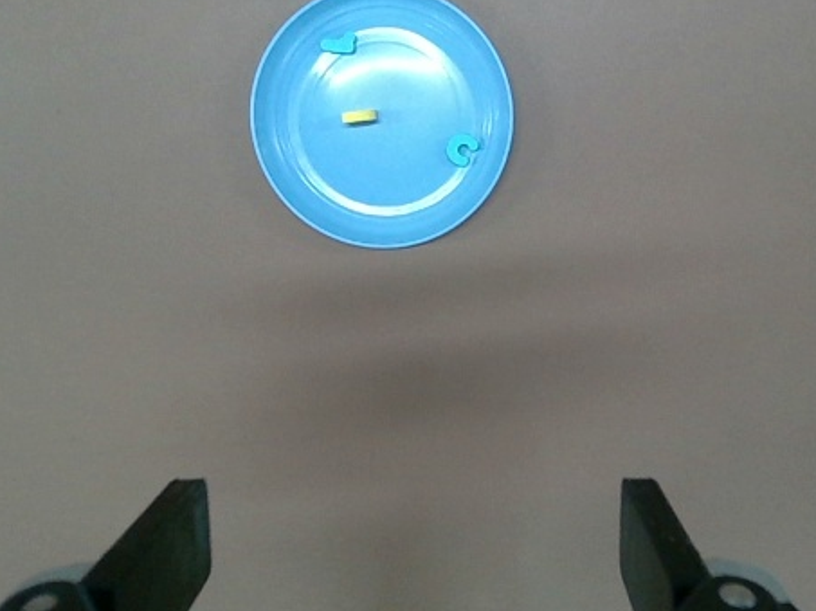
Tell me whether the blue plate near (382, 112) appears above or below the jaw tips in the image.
above

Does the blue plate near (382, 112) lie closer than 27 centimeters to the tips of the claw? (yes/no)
no

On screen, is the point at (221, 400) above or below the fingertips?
above

